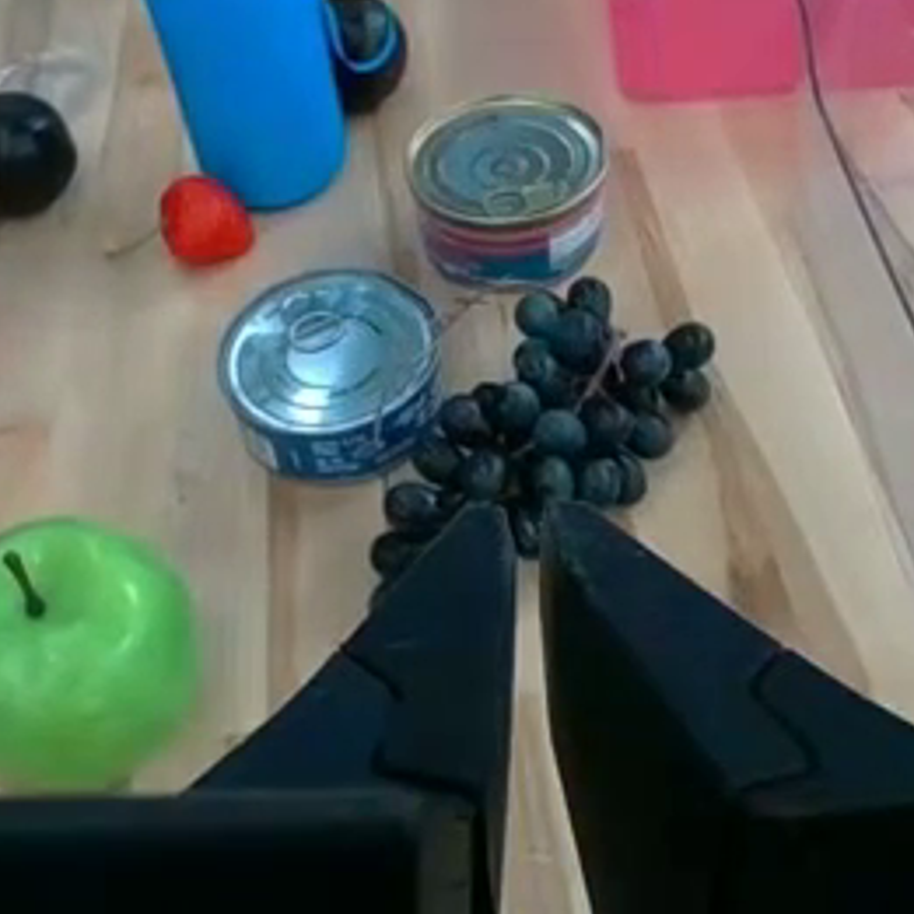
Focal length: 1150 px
**Would the camera flash's light be weaker by the time it reached the green apple than at the strawberry at (204, 218)?**
no

**Which way should the green apple slide to get closer to the centre of the photo, right or left?**
right

**If the true camera distance of the strawberry at (204, 218) were mistakenly recorded as the distance of the green apple, would the recorded value for the green apple be too low or too high?**
too high

**Does a band rising from the image's bottom edge touch the strawberry at (204, 218) before it touches the green apple?**
no

**Compared with the green apple, does the strawberry at (204, 218) have more room between it and the photo's top edge?**
no

